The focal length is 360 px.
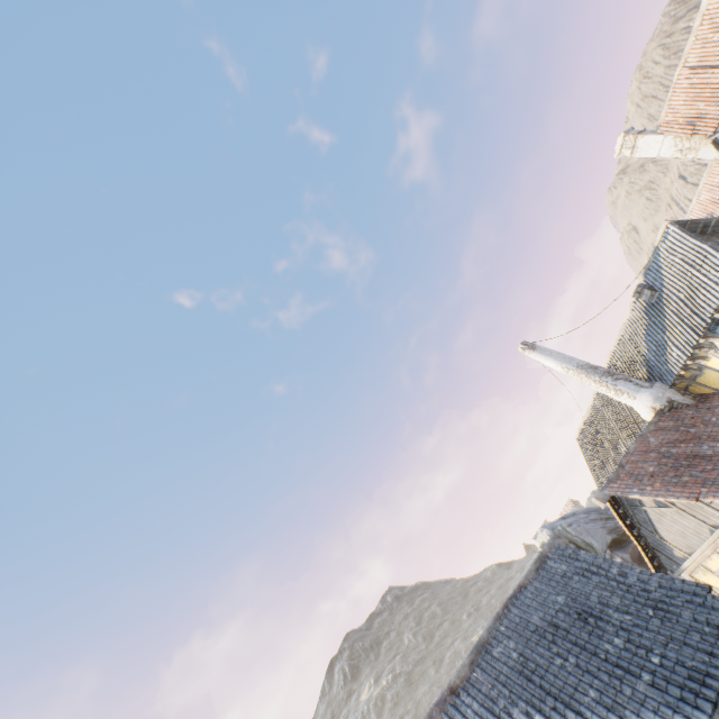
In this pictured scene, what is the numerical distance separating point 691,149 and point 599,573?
24.8 m

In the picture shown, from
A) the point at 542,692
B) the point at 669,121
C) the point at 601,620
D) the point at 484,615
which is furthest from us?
the point at 484,615

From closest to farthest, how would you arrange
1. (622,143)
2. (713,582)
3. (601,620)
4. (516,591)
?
1. (601,620)
2. (516,591)
3. (713,582)
4. (622,143)

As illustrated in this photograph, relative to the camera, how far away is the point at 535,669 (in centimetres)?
743

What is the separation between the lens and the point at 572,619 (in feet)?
26.1

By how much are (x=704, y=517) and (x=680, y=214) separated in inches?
3822

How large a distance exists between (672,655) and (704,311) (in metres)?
11.8

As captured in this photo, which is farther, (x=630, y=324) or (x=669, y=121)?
(x=669, y=121)

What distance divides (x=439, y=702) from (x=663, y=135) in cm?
2944

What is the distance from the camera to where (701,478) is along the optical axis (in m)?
10.6

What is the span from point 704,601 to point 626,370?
13.4 meters

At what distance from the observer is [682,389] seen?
14.9 m

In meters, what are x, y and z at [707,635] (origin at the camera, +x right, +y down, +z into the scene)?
(6.31, 5.01, 6.53)

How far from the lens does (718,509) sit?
9969 mm

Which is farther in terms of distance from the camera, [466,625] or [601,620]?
[466,625]

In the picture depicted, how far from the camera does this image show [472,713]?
7227 mm

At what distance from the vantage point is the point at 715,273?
41.8ft

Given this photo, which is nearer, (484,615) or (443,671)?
(443,671)

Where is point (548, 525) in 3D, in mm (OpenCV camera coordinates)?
(10564, 9248, 20062)

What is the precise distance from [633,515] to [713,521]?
2.13m

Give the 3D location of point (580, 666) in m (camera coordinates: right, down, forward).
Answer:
(4.36, 6.06, 7.09)

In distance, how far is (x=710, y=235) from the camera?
605 inches

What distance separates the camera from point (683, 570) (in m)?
11.5
